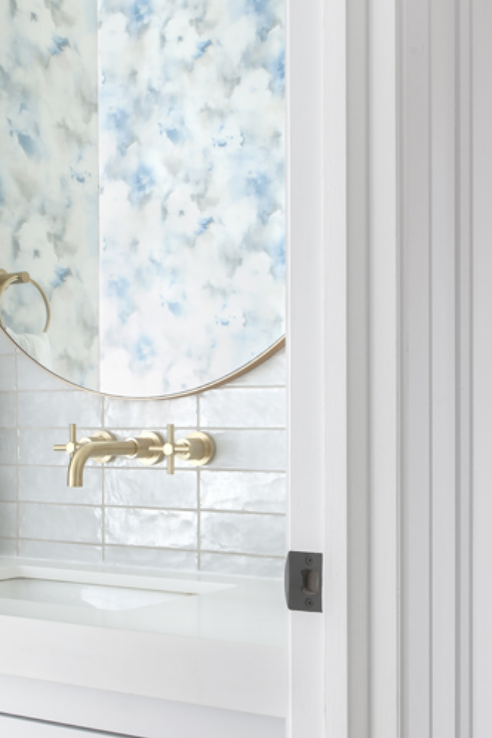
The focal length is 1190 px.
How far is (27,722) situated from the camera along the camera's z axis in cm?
156

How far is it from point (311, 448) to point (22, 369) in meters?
1.32

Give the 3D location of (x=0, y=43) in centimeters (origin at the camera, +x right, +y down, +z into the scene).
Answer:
(-48, -64, 234)

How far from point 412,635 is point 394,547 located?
0.27 ft

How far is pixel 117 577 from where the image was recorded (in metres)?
2.11

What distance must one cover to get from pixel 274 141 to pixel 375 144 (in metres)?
0.94

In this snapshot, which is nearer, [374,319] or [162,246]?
[374,319]

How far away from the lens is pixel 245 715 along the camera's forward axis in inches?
54.4

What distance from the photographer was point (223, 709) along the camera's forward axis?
1.39 metres

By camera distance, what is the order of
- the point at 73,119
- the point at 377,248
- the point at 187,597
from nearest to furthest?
the point at 377,248 → the point at 187,597 → the point at 73,119

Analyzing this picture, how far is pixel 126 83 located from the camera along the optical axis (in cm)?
217

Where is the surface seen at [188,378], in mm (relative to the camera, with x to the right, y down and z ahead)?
(-100, 17, 2091)

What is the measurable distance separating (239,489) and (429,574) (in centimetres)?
96

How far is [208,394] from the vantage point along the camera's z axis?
82.0 inches

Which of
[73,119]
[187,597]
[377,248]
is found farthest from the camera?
[73,119]

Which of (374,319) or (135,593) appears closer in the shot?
(374,319)

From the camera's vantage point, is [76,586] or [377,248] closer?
[377,248]

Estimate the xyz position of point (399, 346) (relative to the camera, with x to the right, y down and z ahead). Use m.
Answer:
(0.14, -0.02, 1.07)

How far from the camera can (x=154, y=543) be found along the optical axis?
7.00 feet

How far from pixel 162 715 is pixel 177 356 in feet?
2.59

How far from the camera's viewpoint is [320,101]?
109 cm

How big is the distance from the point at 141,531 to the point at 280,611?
0.52 meters

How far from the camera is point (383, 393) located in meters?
1.07
